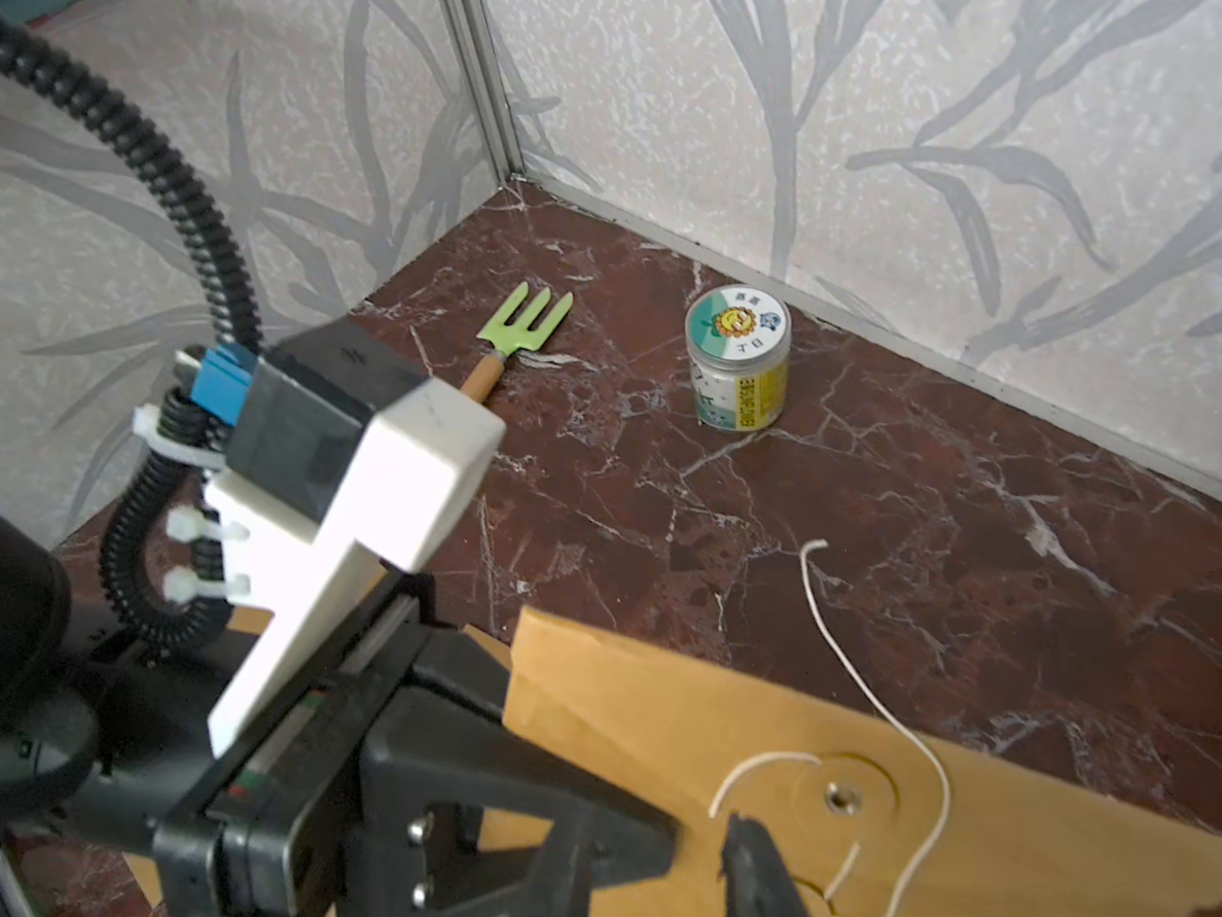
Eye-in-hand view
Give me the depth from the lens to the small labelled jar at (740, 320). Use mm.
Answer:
554 mm, roughly.
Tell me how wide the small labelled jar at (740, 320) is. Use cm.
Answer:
7.7 cm wide.
